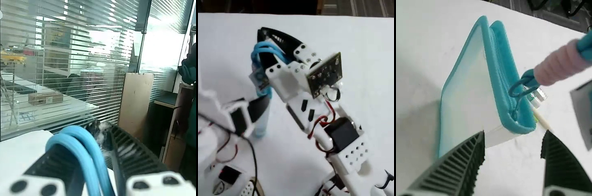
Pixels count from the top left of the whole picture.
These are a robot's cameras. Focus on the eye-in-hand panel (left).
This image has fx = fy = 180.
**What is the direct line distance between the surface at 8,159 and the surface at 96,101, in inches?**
Roughly 24.5 in in a straight line.

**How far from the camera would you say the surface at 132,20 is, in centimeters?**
Looks like 116.5 cm.

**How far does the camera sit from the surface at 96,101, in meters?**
I'd say 1.134 m.

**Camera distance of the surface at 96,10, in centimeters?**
Roughly 93.7 cm from the viewpoint.

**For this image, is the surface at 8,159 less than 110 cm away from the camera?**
Yes.

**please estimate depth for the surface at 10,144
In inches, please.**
I'd say 27.1 in.

